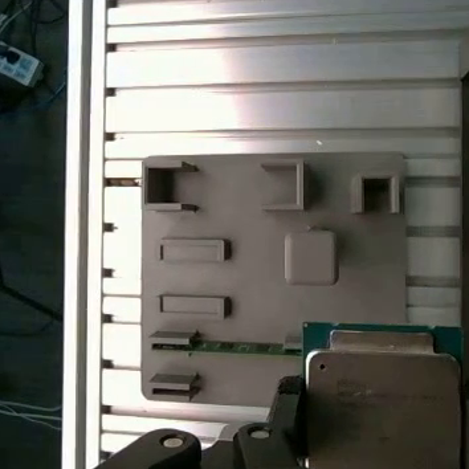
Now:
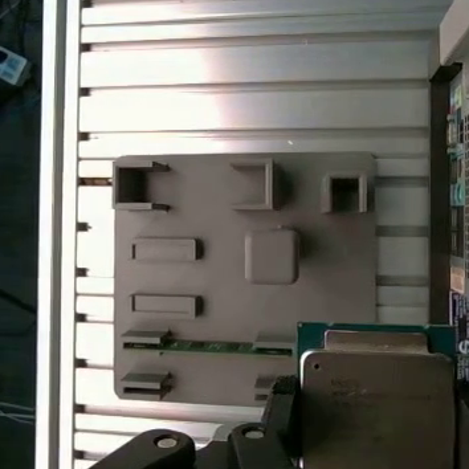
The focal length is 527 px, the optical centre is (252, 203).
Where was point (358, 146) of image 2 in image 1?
[387, 146]
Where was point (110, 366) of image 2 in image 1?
[137, 367]
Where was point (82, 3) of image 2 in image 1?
[108, 3]
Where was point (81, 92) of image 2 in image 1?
[107, 92]
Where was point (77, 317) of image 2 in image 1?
[103, 318]
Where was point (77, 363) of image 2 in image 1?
[104, 364]
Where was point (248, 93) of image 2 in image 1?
[276, 93]
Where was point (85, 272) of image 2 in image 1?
[111, 272]
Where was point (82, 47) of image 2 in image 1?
[108, 47]
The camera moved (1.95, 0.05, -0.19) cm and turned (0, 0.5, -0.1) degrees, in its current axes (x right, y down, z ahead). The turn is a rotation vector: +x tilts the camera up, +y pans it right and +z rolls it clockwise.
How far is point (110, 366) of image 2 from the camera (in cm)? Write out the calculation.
Same point in image 1: (137, 367)
Lens distortion: small
With the camera's turn undone = (137, 367) rotated by (0, -0.5, 0.1) degrees = (132, 367)
Disparity in x = 132 - 110 = 22 px
Pixels from centre = 132 - 252 = -120 px
Depth = (focal length * move right - pixels from centre * move ahead) / disparity = (527 * 1.95 - (-120) * (-0.19)) / 22 = (1027.65 - 22.8) / 22 = 1004.85 / 22 = 45.7 cm
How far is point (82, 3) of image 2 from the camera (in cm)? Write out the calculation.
Same point in image 1: (108, 3)
Lens distortion: small
With the camera's turn undone = (108, 3) rotated by (0, -0.5, 0.1) degrees = (103, 2)
Disparity in x = 103 - 82 = 21 px
Pixels from centre = 103 - 252 = -149 px
Depth = (focal length * move right - pixels from centre * move ahead) / disparity = (527 * 1.95 - (-149) * (-0.19)) / 21 = (1027.65 - 28.31) / 21 = 999.34 / 21 = 47.6 cm
